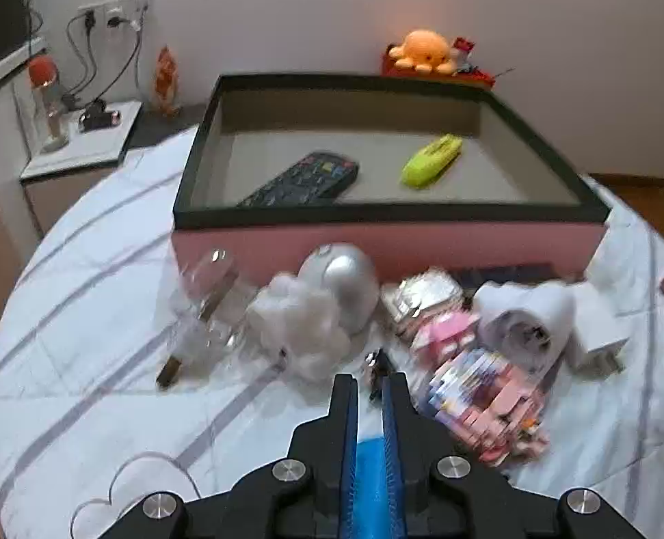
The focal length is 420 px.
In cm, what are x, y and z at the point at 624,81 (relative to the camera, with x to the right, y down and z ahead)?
(137.2, -91.5, 150.6)

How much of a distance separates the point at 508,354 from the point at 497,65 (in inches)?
59.88

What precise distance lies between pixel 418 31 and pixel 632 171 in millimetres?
1686

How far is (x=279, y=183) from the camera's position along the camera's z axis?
0.979ft

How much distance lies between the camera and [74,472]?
0.486 feet

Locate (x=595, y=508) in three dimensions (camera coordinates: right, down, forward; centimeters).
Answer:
(4.8, 4.4, 5.7)

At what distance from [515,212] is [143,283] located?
226mm

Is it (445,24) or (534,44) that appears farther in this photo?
(534,44)

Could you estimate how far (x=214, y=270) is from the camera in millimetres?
213

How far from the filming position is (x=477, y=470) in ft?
0.241

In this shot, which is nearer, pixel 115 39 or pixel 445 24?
pixel 115 39

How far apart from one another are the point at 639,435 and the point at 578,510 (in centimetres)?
17.4

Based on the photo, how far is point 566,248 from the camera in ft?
0.835

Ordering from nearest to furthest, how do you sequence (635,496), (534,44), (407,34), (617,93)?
(635,496)
(407,34)
(534,44)
(617,93)

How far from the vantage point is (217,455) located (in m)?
0.166

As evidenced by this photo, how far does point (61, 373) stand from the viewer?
0.609 feet

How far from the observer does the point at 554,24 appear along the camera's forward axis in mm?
1276

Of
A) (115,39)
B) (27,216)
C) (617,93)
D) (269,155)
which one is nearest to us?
(269,155)

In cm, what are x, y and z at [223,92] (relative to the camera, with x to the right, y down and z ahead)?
(-10.6, -16.8, 36.9)

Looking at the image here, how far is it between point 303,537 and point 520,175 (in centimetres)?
35.6

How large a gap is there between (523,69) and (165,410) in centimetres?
170.5

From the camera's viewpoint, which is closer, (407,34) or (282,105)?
(282,105)

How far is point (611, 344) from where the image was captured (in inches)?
7.95
